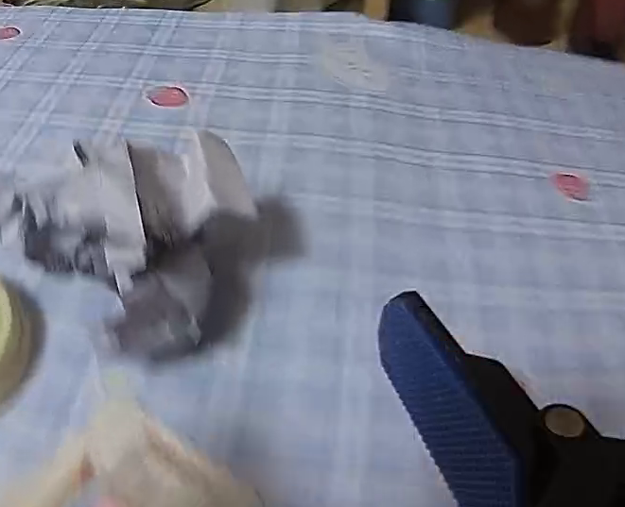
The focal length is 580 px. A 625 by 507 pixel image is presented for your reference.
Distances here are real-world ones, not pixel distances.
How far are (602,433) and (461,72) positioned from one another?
28.7cm

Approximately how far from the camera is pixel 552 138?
0.372 metres

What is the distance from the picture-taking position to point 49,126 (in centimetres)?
33.0

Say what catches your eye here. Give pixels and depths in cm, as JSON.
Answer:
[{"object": "crumpled grey-white paper ball", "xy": [137, 232], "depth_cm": 19.0}]

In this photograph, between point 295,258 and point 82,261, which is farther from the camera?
point 295,258

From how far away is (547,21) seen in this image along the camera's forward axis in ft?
1.679

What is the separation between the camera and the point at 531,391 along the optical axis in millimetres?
241

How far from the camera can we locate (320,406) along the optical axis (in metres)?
0.229

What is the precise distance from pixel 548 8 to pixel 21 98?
0.481m

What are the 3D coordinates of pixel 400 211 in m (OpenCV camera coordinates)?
(0.047, -0.021, 0.311)

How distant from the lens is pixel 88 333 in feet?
0.775

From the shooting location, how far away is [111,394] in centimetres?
21.9

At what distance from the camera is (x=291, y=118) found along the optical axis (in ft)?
1.171

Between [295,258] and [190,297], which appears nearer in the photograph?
[190,297]

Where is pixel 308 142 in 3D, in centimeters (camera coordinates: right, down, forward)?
(-0.2, -6.6, 34.3)

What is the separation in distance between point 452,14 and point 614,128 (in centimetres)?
19.9

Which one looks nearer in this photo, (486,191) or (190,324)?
(190,324)
